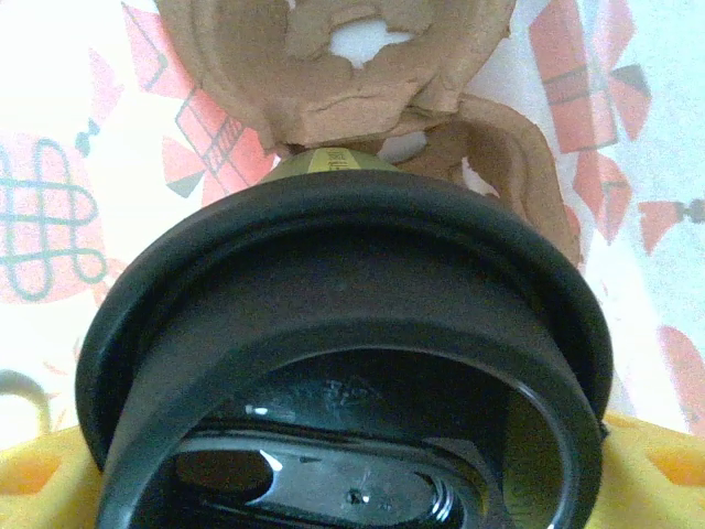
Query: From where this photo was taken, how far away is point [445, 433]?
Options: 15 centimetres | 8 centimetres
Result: 8 centimetres
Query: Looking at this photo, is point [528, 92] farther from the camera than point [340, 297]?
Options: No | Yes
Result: Yes
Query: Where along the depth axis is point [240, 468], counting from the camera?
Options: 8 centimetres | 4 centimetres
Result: 8 centimetres
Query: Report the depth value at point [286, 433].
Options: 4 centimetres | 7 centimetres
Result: 7 centimetres
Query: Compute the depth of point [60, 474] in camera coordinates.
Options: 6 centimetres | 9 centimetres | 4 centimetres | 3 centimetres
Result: 6 centimetres
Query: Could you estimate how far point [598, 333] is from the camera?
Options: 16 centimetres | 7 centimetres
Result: 7 centimetres
